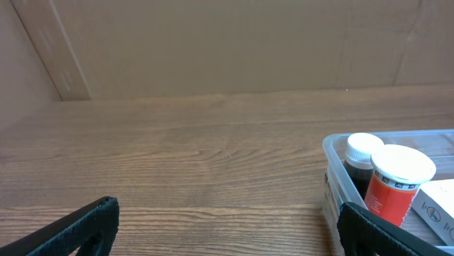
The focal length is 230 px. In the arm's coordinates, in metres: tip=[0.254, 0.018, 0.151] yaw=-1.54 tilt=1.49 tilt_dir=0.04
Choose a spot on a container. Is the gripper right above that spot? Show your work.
Container: pixel (433, 141)
Spot straight below the gripper: below the image
Error right in the image ≈ 0.214 m
Error up in the image ≈ 0.137 m
Image right, in the arm's axes = (cos(yaw), sin(yaw)) = (cos(-1.54), sin(-1.54)) = (0.031, -1.000)
Image up, in the arm's axes = (-sin(yaw), cos(yaw)) = (1.000, 0.031)
Move = error right · image right + error up · image up = 0.214 · (0.031, -1.000) + 0.137 · (1.000, 0.031) = (0.144, -0.210) m
Goal = tip + move = (0.254, 0.018) + (0.144, -0.210) = (0.398, -0.192) m
Distance to move = √(0.144² + (-0.210)²) = 0.255 m
Lined up (within 0.02 m)? 0.255 ≥ 0.02, so no
